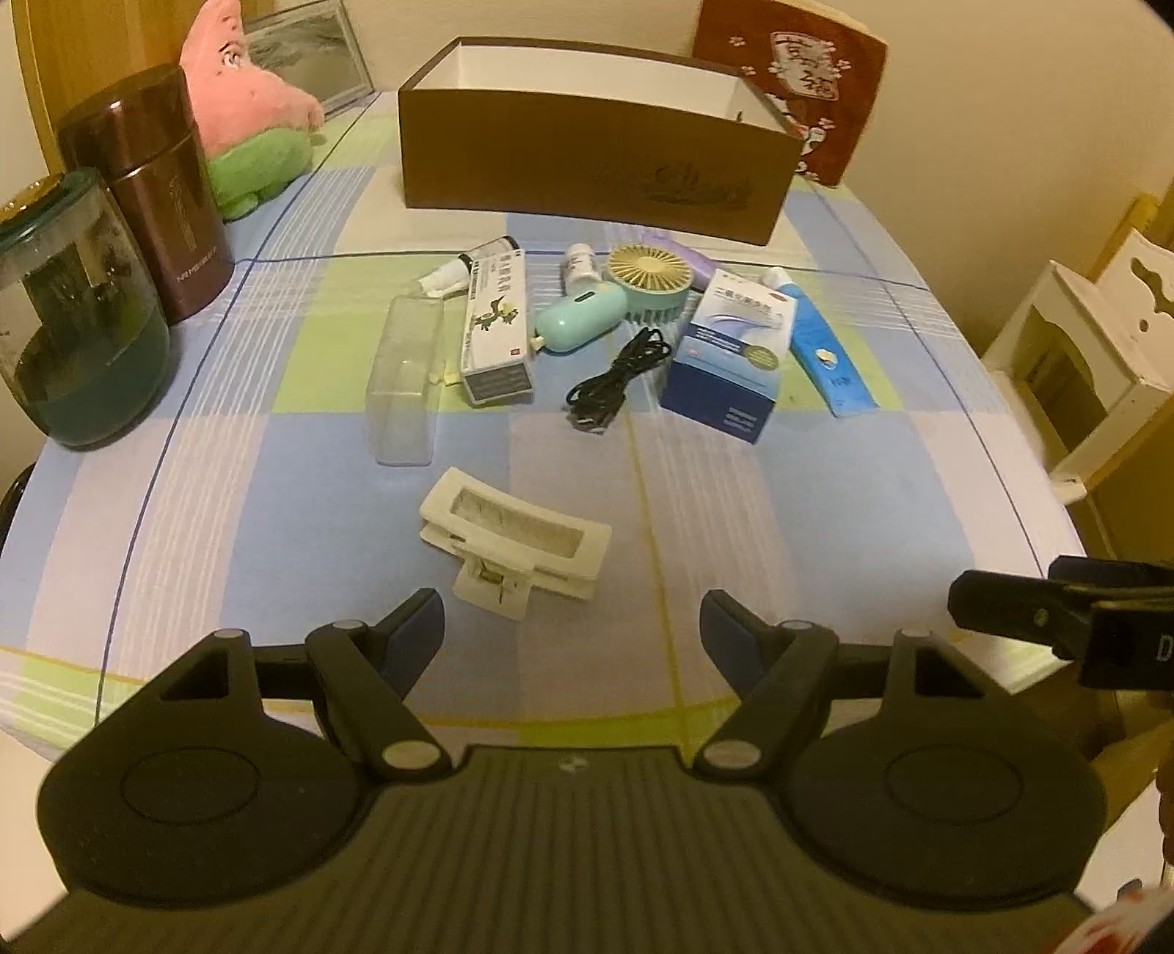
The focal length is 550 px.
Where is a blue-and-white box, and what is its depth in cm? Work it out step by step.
Pixel: (734, 357)
Opposite edges: (682, 334), (782, 373)
Span in pixels = √((782 - 682)² + (373 - 334)²) = 107 px
Real span ≈ 6.4 cm
Depth = focal length · real span / span in pixels = 550 · 6.4 / 107 = 32.9 cm
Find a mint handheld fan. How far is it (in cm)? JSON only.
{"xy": [624, 301], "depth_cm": 35.7}
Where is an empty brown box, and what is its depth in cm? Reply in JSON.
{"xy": [595, 173], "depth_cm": 41.6}
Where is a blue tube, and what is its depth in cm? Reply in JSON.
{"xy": [819, 346], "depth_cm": 37.6}
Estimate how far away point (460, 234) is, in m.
0.427
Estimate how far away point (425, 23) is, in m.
0.566
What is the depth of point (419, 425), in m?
0.278
